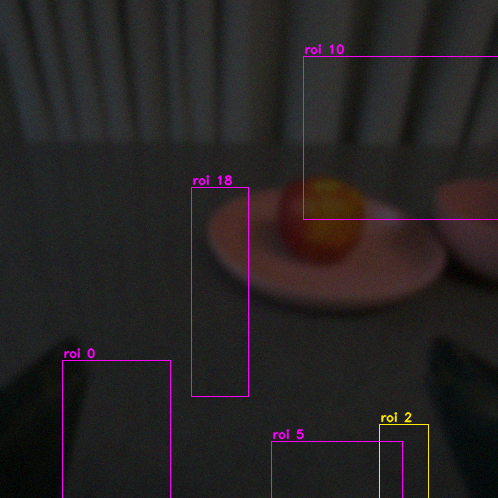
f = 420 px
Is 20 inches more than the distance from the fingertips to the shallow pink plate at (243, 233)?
yes
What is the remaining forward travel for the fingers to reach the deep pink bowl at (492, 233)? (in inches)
7.2 inches
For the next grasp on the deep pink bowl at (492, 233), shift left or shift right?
right
